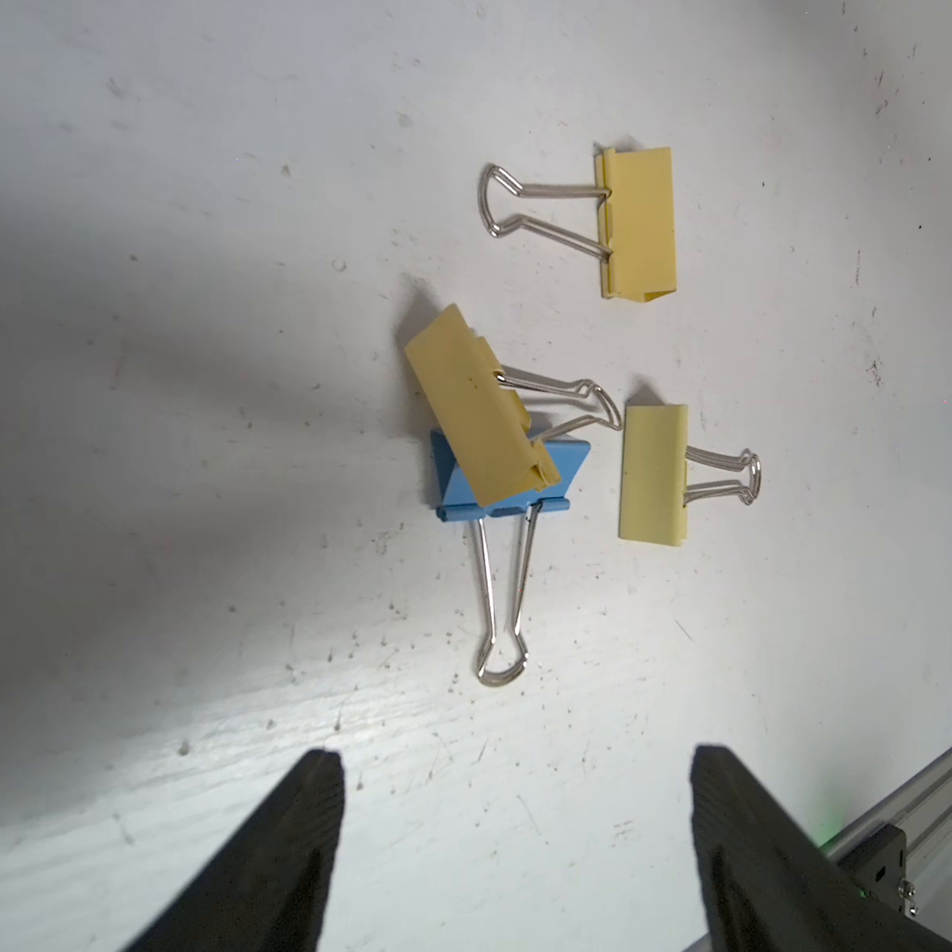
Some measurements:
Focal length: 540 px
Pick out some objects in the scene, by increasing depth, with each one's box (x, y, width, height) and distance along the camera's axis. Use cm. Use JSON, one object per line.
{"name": "yellow binder clip", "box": [405, 305, 219, 202], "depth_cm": 14.4}
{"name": "blue binder clip", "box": [432, 431, 158, 256], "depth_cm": 16.4}
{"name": "yellow binder clip", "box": [478, 148, 199, 154], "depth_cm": 20.5}
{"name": "yellow binder clip", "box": [619, 405, 143, 141], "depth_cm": 21.1}

